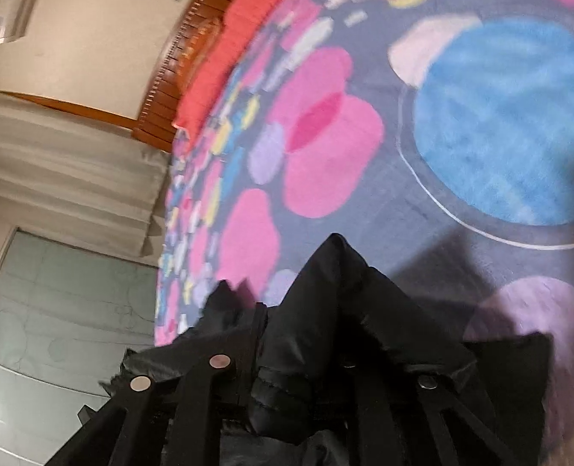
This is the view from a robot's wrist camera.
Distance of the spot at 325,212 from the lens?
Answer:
18.4 centimetres.
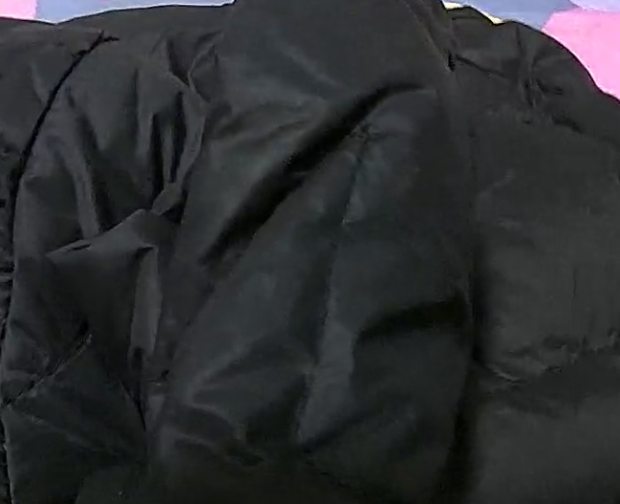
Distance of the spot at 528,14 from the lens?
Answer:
34.6 centimetres.
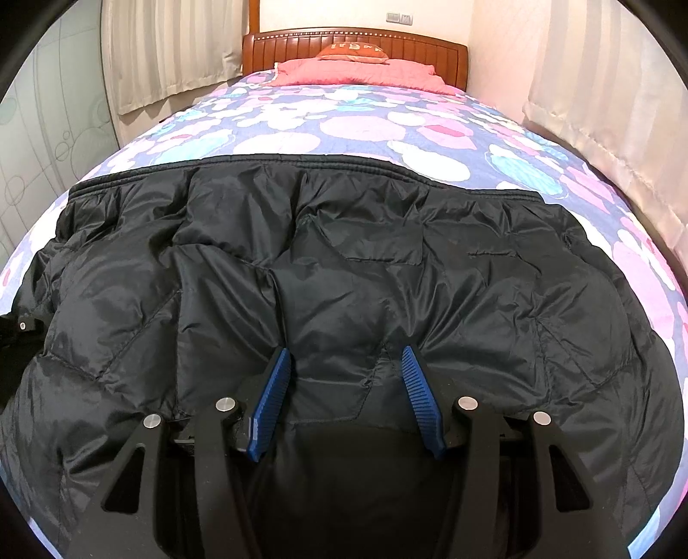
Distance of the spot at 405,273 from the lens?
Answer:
14.2 centimetres.
